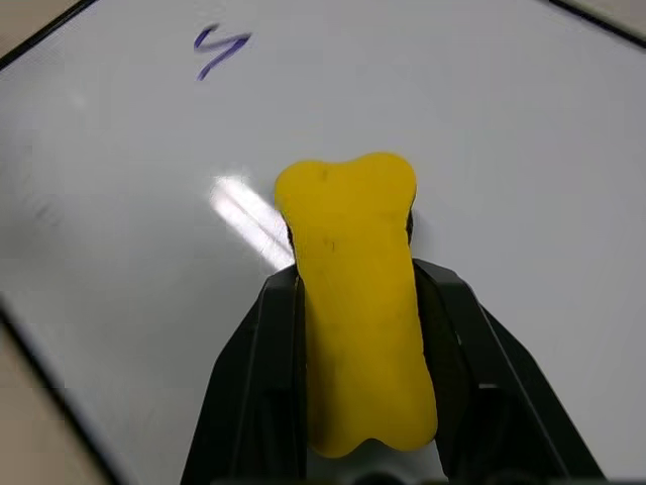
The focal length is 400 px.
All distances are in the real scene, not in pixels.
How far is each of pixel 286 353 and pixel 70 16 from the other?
183 mm

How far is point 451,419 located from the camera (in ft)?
0.23

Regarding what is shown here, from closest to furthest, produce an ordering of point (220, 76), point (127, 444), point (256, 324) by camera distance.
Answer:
point (256, 324) < point (127, 444) < point (220, 76)

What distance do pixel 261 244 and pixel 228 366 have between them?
0.207 ft

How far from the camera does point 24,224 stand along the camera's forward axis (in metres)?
0.13

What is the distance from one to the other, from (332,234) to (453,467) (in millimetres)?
52

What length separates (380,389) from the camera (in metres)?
0.08

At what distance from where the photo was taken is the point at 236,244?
0.13 m

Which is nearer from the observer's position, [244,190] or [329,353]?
[329,353]

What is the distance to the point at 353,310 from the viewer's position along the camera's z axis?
8.4 cm

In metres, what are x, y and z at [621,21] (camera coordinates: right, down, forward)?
(0.113, -0.082, 0.147)

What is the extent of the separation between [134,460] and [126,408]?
0.043 ft

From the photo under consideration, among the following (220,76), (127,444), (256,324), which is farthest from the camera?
(220,76)

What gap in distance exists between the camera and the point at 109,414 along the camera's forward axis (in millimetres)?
106

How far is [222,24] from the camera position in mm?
161

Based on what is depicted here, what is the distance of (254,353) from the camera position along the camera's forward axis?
67 mm

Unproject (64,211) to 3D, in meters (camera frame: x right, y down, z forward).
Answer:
(-0.087, -0.010, 0.135)

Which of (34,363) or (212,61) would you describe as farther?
(212,61)

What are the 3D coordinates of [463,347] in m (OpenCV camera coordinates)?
(0.024, 0.018, 0.066)

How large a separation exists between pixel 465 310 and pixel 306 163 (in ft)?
0.18

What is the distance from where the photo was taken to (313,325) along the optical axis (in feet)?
0.28
